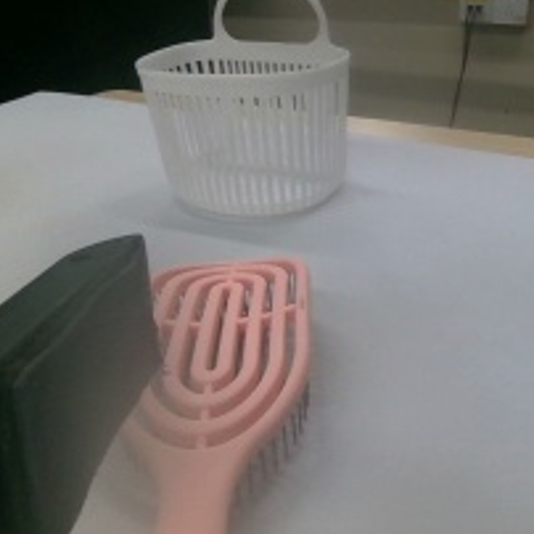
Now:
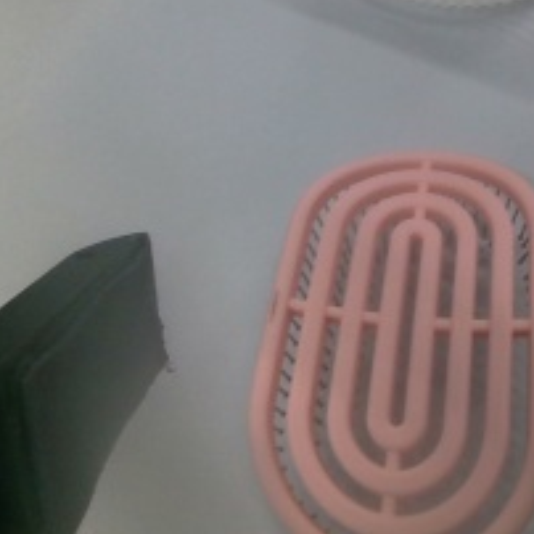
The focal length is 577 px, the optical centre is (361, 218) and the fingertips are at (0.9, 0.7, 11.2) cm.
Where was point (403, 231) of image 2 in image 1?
[218, 287]
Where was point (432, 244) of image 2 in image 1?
[237, 290]
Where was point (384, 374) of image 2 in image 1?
[203, 347]
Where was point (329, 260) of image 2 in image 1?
[165, 307]
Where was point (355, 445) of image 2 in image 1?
[183, 387]
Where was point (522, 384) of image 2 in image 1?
[290, 340]
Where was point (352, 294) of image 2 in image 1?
[182, 315]
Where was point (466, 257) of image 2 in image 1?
[259, 292]
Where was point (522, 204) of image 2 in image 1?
[293, 267]
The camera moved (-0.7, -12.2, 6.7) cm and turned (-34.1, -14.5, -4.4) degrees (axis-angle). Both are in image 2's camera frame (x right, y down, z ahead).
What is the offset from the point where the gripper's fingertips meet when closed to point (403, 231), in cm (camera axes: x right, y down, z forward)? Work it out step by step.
Match in image 1: (218, 287)
Lens distortion: small
Corrected for the turn = (218, 287) rotated by (34.1, 14.5, 4.4) degrees = (372, -85)
Disparity in y = -85 - 231 = -316 px
Pixels from centre = -85 - 218 = -303 px
Depth = (focal length * move down - pixels from centre * move ahead) / disparity = (577 * (-12.2) - (-303) * 6.7) / (-316) = (-7039.4 - (-2030.1)) / (-316) = -5009.3 / (-316) = 15.9 cm
Right of the camera = (x - centre x) * depth / focal length = (403 - 361) * 15.9 / 577 = 1.2 cm
Down from the camera = (y - centre y) * depth / focal length = (231 - 218) * 15.9 / 577 = 0.4 cm
Offset = (right, down, depth) - fingertips = (1.2, 0.4, 15.9) - (0.9, 0.7, 11.2) = (0.3, -0.3, 4.7) cm
Between the fingers? no
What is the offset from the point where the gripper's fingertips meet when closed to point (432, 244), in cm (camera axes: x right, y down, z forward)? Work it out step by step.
Match in image 1: (237, 290)
Lens distortion: small
Corrected for the turn = (237, 290) rotated by (34.1, 14.5, 4.4) degrees = (393, -80)
Disparity in y = -80 - 244 = -324 px
Pixels from centre = -80 - 218 = -298 px
Depth = (focal length * move down - pixels from centre * move ahead) / disparity = (577 * (-12.2) - (-298) * 6.7) / (-324) = (-7039.4 - (-1996.6)) / (-324) = -5042.8 / (-324) = 15.6 cm
Right of the camera = (x - centre x) * depth / focal length = (432 - 361) * 15.6 / 577 = 1.9 cm
Down from the camera = (y - centre y) * depth / focal length = (244 - 218) * 15.6 / 577 = 0.7 cm
Offset = (right, down, depth) - fingertips = (1.9, 0.7, 15.6) - (0.9, 0.7, 11.2) = (1.0, 0.0, 4.4) cm
Between the fingers? no
